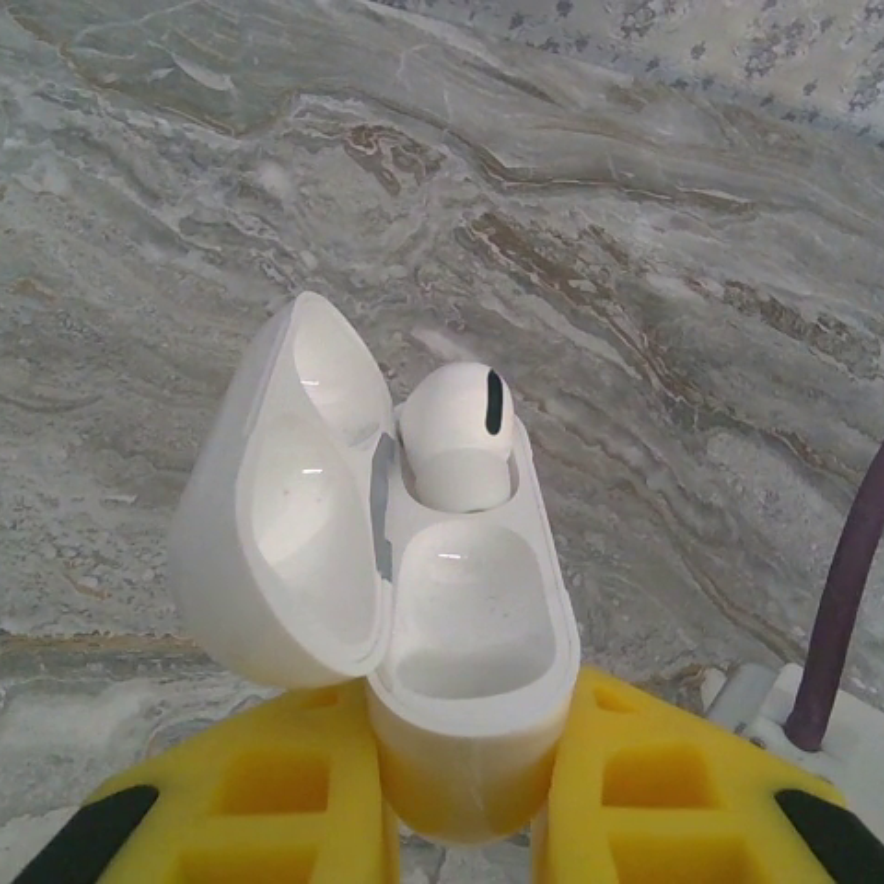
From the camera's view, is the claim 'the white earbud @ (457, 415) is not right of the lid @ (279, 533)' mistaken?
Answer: yes
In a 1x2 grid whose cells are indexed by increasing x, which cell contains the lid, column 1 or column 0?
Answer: column 0
